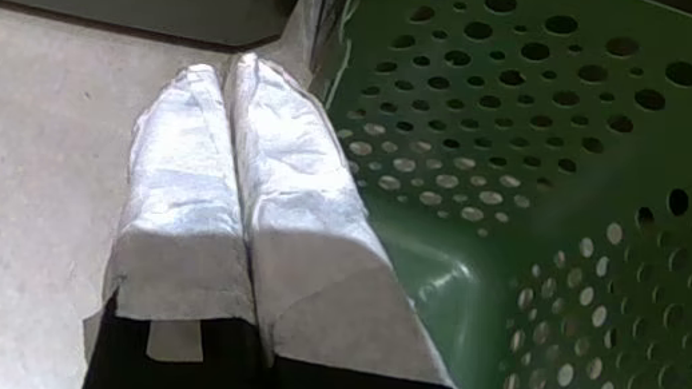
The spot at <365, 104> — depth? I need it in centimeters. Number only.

65.2

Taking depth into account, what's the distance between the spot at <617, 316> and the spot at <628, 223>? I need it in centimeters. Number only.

6.4

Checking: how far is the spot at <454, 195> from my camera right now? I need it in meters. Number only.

0.734

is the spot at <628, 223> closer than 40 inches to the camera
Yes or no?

Yes.

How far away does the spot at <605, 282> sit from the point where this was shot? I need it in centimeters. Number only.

66.4

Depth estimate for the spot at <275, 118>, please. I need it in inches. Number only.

4.2

